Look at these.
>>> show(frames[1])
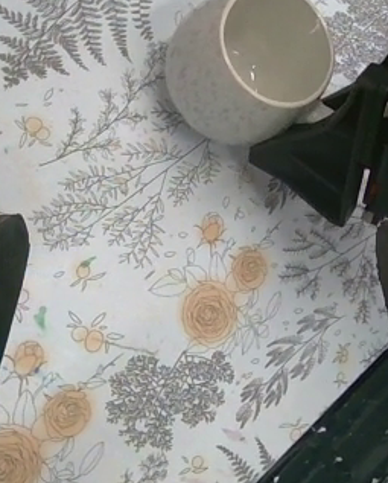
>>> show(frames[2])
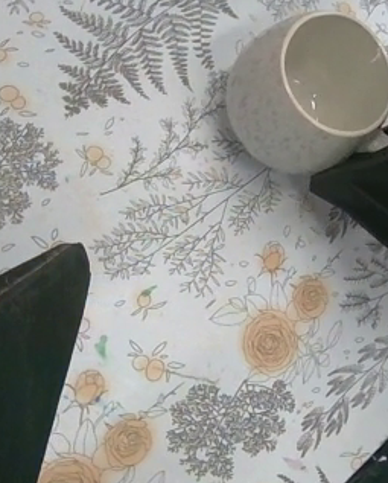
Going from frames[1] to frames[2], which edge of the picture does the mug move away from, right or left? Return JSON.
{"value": "left"}
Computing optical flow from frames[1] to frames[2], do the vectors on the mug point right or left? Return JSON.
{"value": "right"}
